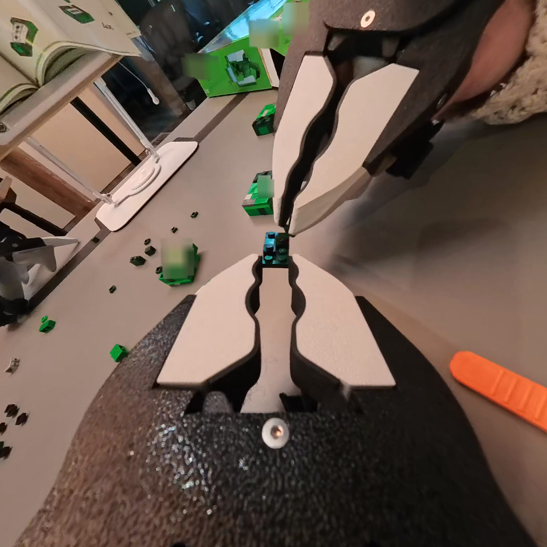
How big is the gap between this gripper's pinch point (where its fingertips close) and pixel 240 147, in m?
0.281

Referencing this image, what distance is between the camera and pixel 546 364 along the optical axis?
0.329 ft

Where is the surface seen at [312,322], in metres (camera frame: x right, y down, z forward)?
(0.014, 0.018, 0.082)

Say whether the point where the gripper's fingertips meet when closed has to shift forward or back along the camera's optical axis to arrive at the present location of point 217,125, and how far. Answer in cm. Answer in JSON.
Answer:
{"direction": "forward", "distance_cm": 30.3}

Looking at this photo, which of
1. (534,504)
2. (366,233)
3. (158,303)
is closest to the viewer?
(534,504)

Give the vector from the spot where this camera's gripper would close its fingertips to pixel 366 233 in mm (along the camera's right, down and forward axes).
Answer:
(71, -22, 31)

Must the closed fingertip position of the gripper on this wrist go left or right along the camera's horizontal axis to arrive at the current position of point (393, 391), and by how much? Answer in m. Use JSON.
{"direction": "right", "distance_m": 0.032}

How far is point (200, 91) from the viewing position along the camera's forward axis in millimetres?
2570

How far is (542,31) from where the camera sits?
108 mm

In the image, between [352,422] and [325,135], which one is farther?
[325,135]

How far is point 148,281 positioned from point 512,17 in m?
0.331

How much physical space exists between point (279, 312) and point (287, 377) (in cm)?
4.5

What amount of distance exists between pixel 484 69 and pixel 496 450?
175 millimetres

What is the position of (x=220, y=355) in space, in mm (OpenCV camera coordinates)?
(-16, 25, 70)

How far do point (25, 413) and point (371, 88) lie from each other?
402 millimetres

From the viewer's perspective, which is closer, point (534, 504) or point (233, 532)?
point (233, 532)

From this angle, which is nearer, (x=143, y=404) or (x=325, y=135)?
(x=143, y=404)

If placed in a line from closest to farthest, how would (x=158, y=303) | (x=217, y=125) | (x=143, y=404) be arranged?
(x=143, y=404) → (x=158, y=303) → (x=217, y=125)

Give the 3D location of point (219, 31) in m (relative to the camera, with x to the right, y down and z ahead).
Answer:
(-0.641, -2.864, 2.713)

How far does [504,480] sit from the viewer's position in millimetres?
90

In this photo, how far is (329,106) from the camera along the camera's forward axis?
12.4 cm

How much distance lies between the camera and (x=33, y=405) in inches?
9.53

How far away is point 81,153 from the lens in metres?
2.873

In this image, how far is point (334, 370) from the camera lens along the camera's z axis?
0.218 feet

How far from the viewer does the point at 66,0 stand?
30.6 cm

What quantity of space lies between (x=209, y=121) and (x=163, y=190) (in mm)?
199
